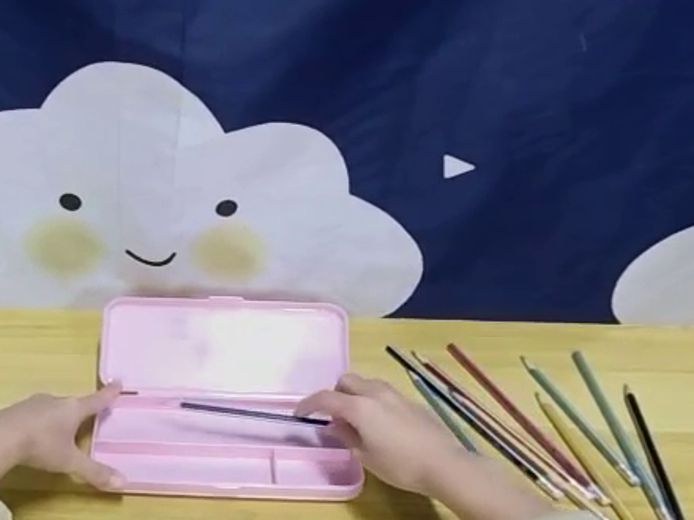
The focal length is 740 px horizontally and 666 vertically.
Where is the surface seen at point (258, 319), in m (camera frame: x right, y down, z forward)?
(-0.071, 0.053, 0.608)

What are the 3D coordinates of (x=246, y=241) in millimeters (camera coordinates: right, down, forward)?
(-83, -18, 628)

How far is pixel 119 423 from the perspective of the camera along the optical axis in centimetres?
53.7

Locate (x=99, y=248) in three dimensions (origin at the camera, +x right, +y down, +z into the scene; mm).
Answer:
(-209, -13, 612)

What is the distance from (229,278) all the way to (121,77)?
218 millimetres

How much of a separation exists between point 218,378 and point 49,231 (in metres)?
0.199

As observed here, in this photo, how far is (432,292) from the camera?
2.296ft

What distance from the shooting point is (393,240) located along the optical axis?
66.2cm

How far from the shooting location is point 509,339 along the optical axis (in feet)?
2.335

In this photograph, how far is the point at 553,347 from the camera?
713 millimetres

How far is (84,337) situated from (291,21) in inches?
13.07

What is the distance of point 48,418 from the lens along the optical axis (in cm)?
45.4

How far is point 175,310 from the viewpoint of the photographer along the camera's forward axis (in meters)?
0.593

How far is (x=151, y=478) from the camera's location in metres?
0.499

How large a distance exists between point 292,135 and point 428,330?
0.792 feet

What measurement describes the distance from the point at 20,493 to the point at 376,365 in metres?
0.321

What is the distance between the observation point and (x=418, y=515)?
54.2cm
